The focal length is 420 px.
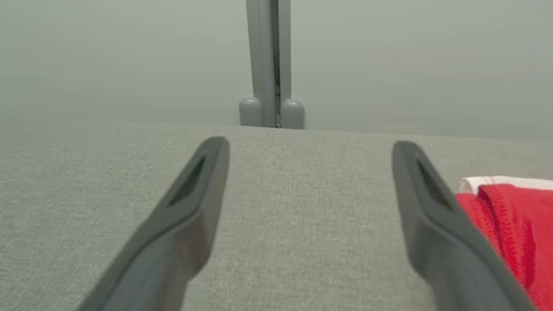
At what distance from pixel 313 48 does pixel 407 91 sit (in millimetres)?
164

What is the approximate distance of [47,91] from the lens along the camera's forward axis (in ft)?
2.485

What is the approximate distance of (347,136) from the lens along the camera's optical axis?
1.314 feet

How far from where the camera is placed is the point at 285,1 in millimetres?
599

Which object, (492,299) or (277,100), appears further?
(277,100)

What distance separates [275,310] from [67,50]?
0.632m

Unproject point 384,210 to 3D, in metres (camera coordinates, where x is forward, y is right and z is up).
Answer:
(0.301, 0.079, -0.039)

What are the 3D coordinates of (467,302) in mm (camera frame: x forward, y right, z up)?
(67, 31, -24)

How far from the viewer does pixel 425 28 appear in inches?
22.87

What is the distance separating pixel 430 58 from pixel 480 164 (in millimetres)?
302

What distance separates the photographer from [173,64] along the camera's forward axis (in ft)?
2.259

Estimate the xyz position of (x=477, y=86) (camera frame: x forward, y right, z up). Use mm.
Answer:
(616, 312, 107)

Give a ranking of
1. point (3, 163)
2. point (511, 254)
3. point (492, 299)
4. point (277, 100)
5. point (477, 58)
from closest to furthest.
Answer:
1. point (492, 299)
2. point (511, 254)
3. point (3, 163)
4. point (477, 58)
5. point (277, 100)

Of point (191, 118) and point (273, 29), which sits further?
point (191, 118)

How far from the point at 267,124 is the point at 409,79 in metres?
0.252

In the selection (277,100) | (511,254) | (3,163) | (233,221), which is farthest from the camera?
(277,100)

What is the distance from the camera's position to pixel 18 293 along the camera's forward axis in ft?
0.833

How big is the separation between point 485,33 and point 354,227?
43.8 cm

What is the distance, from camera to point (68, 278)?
0.856 ft

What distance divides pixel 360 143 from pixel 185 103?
42.3 cm

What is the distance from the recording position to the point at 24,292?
25.4 centimetres

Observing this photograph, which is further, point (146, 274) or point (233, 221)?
point (233, 221)

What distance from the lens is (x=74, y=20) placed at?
67.0 cm
